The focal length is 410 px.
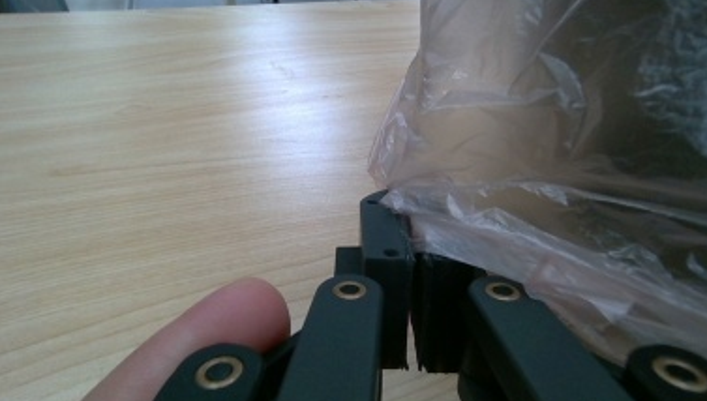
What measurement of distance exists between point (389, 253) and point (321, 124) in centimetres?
19.9

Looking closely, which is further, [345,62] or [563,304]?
[345,62]

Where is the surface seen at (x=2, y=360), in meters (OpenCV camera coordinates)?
(-0.124, 0.057, 0.146)

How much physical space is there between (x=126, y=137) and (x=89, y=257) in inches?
3.61

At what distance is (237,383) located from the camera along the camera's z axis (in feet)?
0.174

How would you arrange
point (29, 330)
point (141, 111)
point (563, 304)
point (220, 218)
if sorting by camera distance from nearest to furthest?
point (563, 304) → point (29, 330) → point (220, 218) → point (141, 111)

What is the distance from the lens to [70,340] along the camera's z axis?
15.3 cm

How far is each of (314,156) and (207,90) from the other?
106mm

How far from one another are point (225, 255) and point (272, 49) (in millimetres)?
224

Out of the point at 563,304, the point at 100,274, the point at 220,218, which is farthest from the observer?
the point at 220,218

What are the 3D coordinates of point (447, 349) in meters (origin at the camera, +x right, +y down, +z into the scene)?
(0.019, 0.030, 0.080)

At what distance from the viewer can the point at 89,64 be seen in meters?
0.308

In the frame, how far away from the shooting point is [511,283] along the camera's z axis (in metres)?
0.073

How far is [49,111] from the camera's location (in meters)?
0.260

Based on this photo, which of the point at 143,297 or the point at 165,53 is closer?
the point at 143,297

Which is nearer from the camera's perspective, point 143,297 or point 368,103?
point 143,297

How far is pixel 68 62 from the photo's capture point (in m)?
0.309

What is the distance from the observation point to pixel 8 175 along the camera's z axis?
0.216 meters

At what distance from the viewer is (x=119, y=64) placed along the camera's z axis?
0.311m

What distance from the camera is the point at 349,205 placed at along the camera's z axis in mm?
216

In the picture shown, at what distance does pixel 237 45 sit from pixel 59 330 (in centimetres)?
26.6

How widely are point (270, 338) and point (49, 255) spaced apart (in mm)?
162

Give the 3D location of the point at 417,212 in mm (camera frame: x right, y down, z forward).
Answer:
(15, 3, 96)
